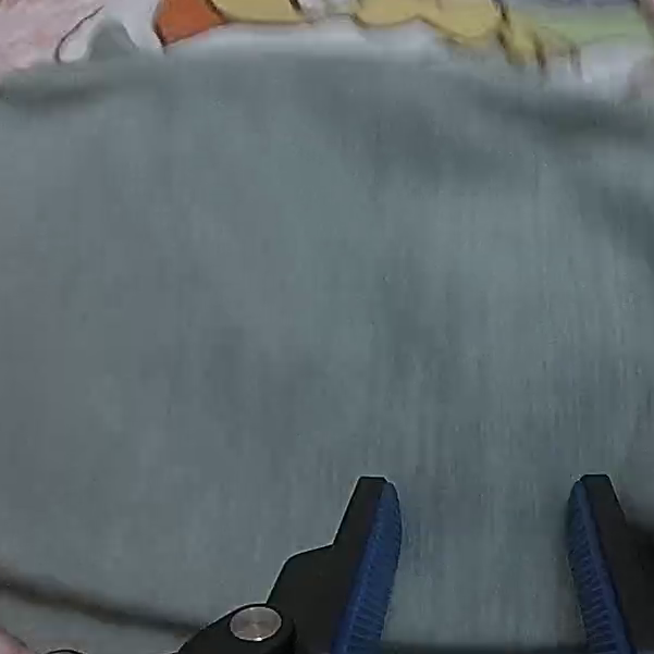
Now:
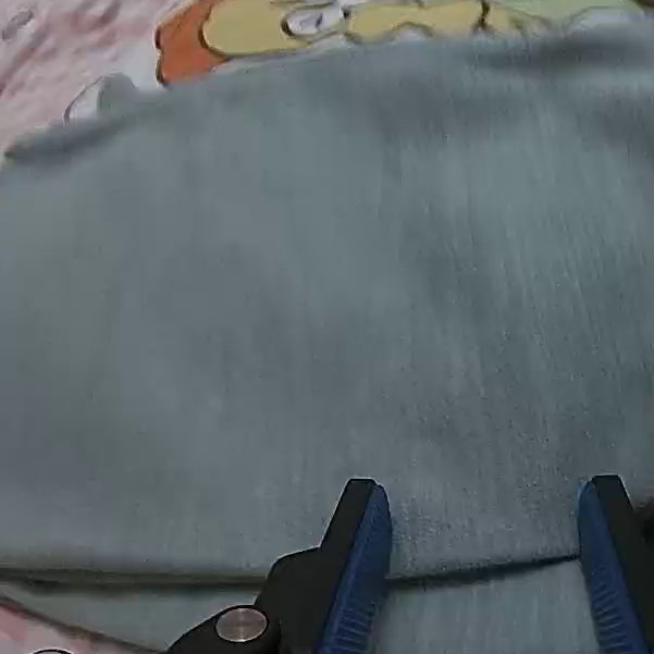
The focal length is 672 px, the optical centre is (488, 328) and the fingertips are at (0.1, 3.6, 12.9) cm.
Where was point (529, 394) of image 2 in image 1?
[482, 487]
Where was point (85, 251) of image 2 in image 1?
[50, 232]
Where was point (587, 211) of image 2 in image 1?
[574, 303]
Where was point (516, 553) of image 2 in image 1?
[461, 643]
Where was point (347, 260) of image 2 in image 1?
[315, 304]
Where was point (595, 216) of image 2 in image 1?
[582, 310]
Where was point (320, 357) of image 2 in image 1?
[272, 403]
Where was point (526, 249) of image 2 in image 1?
[504, 330]
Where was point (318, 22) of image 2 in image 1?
out of view
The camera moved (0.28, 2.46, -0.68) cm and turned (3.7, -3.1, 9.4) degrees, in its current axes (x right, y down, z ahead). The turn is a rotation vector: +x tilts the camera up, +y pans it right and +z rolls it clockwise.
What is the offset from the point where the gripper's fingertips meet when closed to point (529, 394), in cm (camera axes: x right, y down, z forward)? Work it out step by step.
Same point in image 1: (482, 487)
Lens distortion: small
Corrected for the turn = (482, 487) rotated by (-3.7, 3.1, -9.4) degrees = (549, 530)
Shift in y = 530 − 394 = 136 px
Pixels from centre = 530 − 328 = 202 px
Depth = (focal length × move down − pixels from centre × move ahead) / shift = (672 × 2.46 − 202 × (-0.68)) / 136 = (1653.12 − (-137.36)) / 136 = 1790.48 / 136 = 13.2 cm
Right of the camera = (x − centre x) × depth / focal length = (529 − 488) × 13.2 / 672 = 0.8 cm
Down from the camera = (y − centre y) × depth / focal length = (394 − 328) × 13.2 / 672 = 1.3 cm
Offset = (right, down, depth) − fingertips = (0.8, 1.3, 13.2) − (0.1, 3.6, 12.9) = (0.7, -2.3, 0.3) cm
Is that point where the fingertips would close? no
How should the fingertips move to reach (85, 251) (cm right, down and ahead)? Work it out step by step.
Same point in image 1: (50, 232)
Lens distortion: large, but it has little effect on this depth
Corrected for the turn = (50, 232) rotated by (-3.7, 3.1, -9.4) degrees = (96, 345)
Shift in y = 345 − 251 = 94 px
Pixels from centre = 345 − 328 = 17 px
Depth = (focal length × move down − pixels from centre × move ahead) / shift = (672 × 2.46 − 17 × (-0.68)) / 94 = (1653.12 − (-11.56)) / 94 = 1664.68 / 94 = 17.7 cm
Right of the camera ≈ -12.3 cm
Down from the camera ≈ -2.3 cm
Offset = (right, down, depth) − fingertips = (-12.3, -2.3, 17.7) − (0.1, 3.6, 12.9) = (-12.4, -5.9, 4.8) cm
Is that point where the fingertips would close? no
